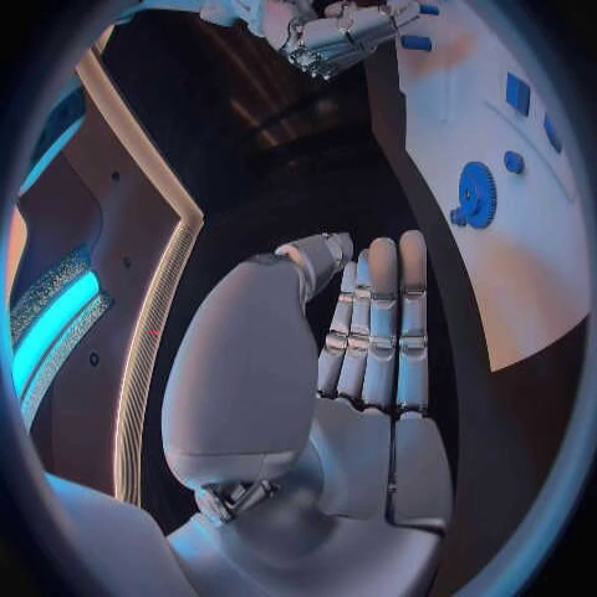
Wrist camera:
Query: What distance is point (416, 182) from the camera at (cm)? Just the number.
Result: 28.4
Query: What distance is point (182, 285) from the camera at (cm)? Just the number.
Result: 128.3
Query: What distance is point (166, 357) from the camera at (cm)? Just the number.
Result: 107.1
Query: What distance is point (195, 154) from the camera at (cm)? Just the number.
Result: 113.8
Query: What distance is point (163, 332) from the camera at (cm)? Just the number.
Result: 120.2
